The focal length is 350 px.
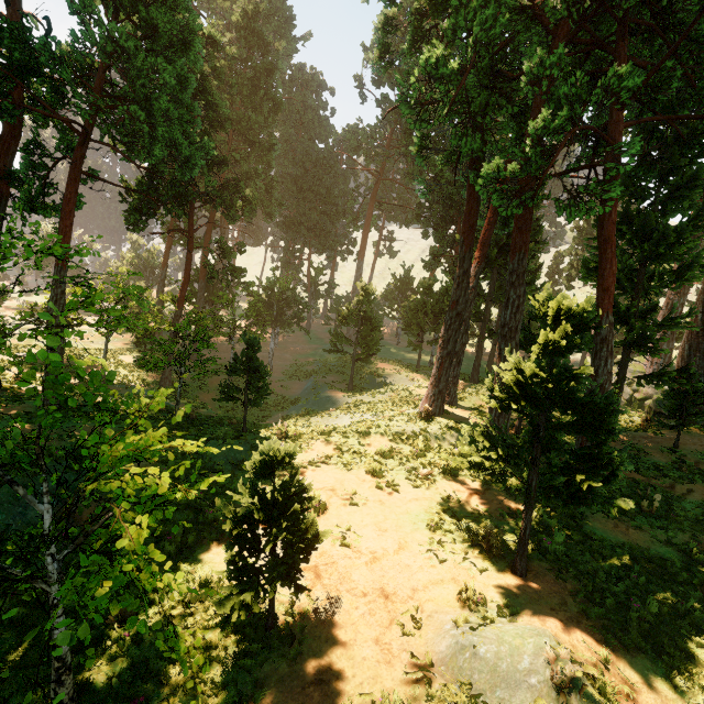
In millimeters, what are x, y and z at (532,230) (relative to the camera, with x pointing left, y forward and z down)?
(-15574, 30297, -10462)

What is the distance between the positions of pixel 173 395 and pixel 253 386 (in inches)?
591

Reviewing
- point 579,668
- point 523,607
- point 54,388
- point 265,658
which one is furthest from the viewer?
point 523,607

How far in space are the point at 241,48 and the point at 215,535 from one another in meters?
36.2

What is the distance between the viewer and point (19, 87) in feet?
53.1

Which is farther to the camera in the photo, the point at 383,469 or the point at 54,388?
the point at 383,469

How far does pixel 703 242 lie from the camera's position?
39.7 meters

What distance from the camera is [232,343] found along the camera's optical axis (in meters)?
29.2

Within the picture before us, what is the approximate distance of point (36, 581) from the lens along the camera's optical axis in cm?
418

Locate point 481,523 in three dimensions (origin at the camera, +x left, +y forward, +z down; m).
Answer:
(-3.53, 9.61, 4.67)

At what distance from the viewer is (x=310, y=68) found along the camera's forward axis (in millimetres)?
48156

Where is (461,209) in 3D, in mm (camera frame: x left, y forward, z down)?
(-12233, 39344, -15922)

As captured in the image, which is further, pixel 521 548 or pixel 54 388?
pixel 521 548

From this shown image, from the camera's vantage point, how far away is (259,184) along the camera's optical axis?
3062cm

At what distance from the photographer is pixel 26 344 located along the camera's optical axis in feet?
95.0

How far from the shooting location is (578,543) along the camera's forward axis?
9.00m

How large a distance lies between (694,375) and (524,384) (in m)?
14.0

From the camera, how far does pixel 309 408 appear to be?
24.2 metres

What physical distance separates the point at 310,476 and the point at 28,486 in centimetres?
708

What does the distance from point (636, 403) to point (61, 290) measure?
3851 centimetres

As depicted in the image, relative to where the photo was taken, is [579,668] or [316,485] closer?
[579,668]

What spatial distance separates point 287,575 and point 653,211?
1911 cm

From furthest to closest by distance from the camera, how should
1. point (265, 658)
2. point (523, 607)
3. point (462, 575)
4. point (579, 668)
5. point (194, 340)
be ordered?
point (194, 340)
point (462, 575)
point (523, 607)
point (265, 658)
point (579, 668)
